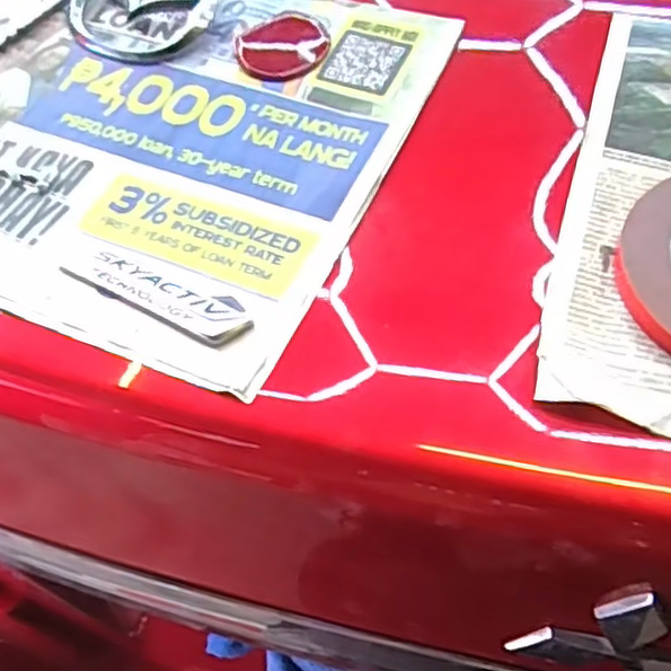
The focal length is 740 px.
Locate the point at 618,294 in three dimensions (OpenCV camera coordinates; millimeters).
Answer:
(133, -19, 352)

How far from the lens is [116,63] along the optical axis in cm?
47.6

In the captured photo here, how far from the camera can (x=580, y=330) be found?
339 millimetres

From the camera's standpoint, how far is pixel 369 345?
13.36 inches

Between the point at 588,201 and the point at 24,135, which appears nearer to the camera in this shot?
the point at 588,201

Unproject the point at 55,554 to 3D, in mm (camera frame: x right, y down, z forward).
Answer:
(-220, 172, 571)

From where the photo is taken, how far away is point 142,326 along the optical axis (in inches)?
13.85

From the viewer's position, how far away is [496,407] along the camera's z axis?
1.043ft

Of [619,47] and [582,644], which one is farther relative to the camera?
[619,47]

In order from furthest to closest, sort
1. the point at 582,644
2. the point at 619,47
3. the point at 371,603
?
the point at 371,603 → the point at 619,47 → the point at 582,644

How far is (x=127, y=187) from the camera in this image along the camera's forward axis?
1.355 feet

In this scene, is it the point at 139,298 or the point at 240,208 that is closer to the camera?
the point at 139,298

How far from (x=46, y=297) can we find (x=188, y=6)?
0.24 meters

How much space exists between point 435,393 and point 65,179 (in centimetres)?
25.0

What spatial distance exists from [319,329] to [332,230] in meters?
0.06

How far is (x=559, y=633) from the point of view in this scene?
0.36m

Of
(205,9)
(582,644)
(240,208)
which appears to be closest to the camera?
(582,644)

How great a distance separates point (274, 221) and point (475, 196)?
10.6 centimetres

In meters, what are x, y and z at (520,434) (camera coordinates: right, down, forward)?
(0.078, 0.042, 0.311)

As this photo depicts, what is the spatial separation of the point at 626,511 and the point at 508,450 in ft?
0.17

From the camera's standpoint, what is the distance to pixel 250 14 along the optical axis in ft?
1.60

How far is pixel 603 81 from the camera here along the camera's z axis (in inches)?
16.73

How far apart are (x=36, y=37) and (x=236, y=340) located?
0.29m
